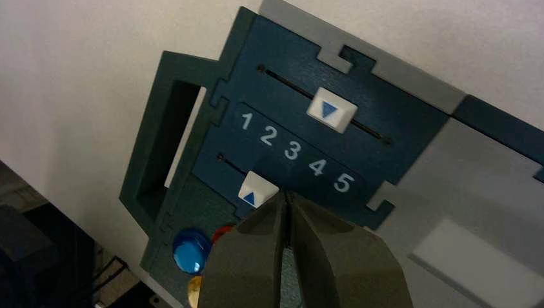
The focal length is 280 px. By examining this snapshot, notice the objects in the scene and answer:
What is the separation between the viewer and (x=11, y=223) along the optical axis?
0.260 metres

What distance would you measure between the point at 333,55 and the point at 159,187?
0.538ft

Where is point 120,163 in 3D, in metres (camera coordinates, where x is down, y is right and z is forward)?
(0.011, -0.181, 0.326)

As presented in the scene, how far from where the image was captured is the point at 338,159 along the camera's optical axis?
0.135 m

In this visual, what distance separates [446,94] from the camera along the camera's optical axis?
0.113m

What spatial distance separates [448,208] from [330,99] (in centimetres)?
7.2

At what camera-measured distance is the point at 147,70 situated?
28.0 cm

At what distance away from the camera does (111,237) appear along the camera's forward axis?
0.364 meters

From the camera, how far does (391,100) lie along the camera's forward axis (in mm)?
121

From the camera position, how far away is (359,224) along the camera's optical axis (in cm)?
13.9

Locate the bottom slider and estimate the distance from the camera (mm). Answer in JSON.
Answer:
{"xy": [259, 190], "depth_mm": 145}

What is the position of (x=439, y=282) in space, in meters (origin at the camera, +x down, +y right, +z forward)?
(0.062, 0.080, 0.131)

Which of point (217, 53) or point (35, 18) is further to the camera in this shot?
point (35, 18)

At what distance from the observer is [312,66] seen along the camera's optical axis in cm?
13.0

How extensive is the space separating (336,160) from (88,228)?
391mm

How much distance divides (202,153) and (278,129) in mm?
52

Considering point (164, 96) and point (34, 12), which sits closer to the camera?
point (164, 96)
